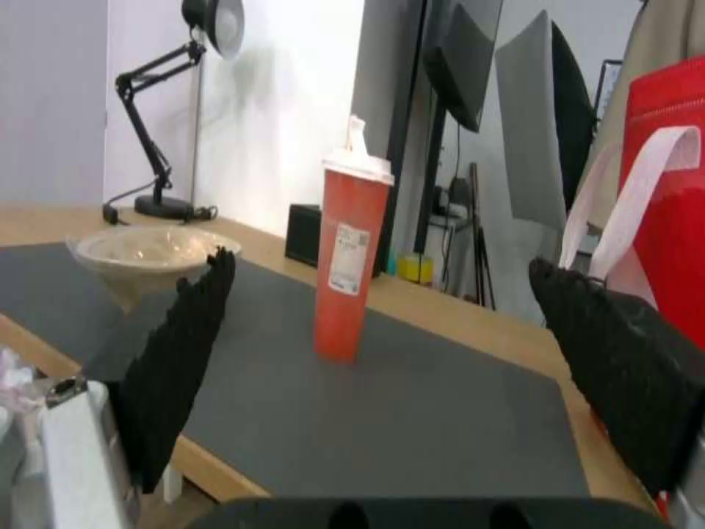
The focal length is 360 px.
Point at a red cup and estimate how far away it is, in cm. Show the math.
Pixel: (352, 260)
Edges: (319, 254), (374, 257)
Size in pixels = √((374 − 319)² + (257 − 254)²) = 55 px
Physical size ≈ 6.7 cm
Depth = focal length × physical size ÷ size in pixels = 360 × 6.7 ÷ 55 = 43.9 cm
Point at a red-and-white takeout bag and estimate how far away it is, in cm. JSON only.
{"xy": [661, 214], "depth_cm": 25.7}
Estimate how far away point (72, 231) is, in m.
0.68
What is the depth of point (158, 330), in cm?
8.2
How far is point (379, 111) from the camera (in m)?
1.04
